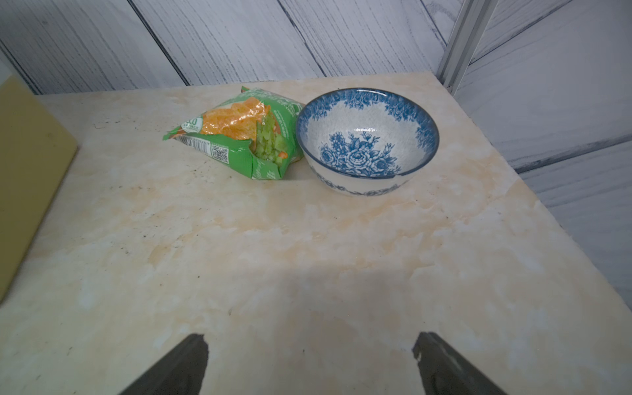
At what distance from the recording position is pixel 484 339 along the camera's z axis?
0.146m

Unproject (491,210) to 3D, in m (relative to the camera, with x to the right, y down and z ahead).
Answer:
(0.165, 0.000, 0.203)

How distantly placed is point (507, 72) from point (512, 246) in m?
0.239

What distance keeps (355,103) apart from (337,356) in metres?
0.203

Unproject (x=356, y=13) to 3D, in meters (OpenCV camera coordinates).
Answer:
(0.062, -0.257, 0.310)

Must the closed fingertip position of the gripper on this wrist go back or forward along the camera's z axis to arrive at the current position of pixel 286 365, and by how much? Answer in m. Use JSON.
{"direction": "forward", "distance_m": 0.044}

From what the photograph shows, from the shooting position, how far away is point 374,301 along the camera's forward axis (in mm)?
160

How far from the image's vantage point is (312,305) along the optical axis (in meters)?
0.158

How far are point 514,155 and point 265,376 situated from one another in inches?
14.50

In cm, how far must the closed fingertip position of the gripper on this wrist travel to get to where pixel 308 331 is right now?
6.0

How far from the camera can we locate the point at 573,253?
0.588ft

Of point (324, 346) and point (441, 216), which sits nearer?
point (324, 346)

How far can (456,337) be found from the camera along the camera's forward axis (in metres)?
0.147

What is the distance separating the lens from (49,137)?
224 millimetres

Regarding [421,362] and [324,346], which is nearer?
[421,362]

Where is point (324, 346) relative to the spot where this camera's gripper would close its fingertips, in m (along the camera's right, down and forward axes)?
(0.007, 0.032, 0.049)

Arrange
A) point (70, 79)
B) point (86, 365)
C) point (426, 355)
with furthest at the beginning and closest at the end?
point (70, 79) → point (86, 365) → point (426, 355)

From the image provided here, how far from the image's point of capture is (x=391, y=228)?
0.634 ft

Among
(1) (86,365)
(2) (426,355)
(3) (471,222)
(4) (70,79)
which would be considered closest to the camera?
(2) (426,355)

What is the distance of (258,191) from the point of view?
21.7cm

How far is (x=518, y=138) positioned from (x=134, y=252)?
44.0cm

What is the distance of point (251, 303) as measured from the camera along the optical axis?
160 mm

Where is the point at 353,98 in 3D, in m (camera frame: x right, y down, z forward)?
(0.040, -0.102, 0.217)

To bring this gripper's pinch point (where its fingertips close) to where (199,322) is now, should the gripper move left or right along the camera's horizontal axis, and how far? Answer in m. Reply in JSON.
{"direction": "left", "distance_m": 0.079}

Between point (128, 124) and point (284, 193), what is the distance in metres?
0.237

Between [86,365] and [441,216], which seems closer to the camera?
[86,365]

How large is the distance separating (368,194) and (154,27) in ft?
1.191
